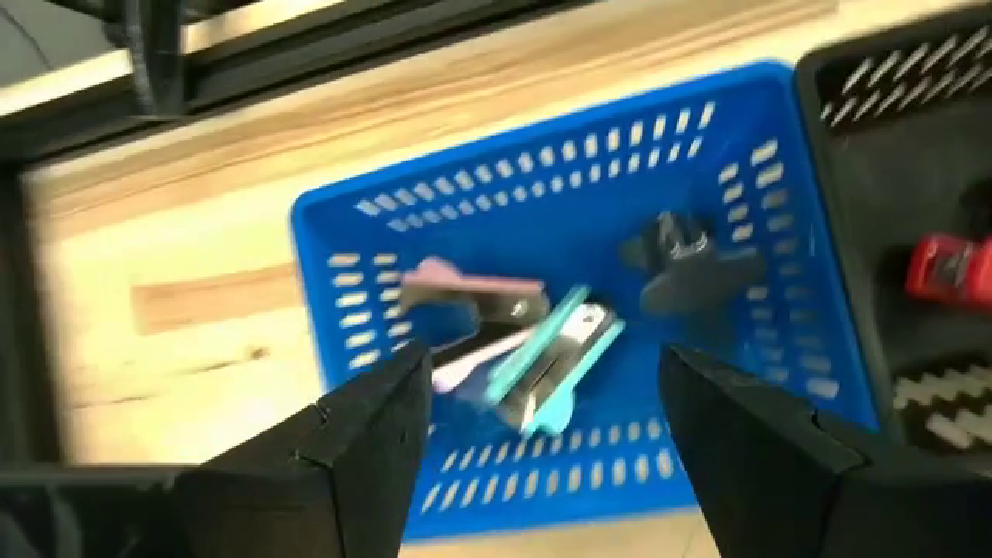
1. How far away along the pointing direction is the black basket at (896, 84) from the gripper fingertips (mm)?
68 millimetres
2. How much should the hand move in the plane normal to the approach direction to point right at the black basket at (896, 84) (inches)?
4.4 inches right / 2.4 inches up
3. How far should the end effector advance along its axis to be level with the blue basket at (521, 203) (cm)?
9.9 centimetres
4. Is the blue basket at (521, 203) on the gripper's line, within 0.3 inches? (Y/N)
N
